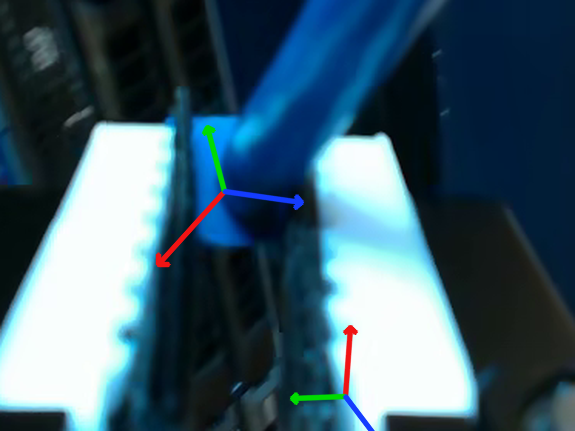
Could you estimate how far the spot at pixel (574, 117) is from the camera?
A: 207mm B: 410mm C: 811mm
B
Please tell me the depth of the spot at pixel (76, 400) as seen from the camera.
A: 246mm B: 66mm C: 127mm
B
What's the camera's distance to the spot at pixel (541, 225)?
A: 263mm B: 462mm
B
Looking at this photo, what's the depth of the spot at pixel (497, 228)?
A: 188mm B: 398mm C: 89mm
C
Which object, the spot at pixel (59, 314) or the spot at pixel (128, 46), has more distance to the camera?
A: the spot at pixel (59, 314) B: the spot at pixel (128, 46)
B
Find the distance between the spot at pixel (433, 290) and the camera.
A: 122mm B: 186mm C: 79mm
C
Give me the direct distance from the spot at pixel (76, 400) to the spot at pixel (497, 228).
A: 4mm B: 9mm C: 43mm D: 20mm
C
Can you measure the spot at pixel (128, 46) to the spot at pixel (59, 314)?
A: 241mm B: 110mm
A
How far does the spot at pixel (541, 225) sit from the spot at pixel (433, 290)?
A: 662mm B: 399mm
B
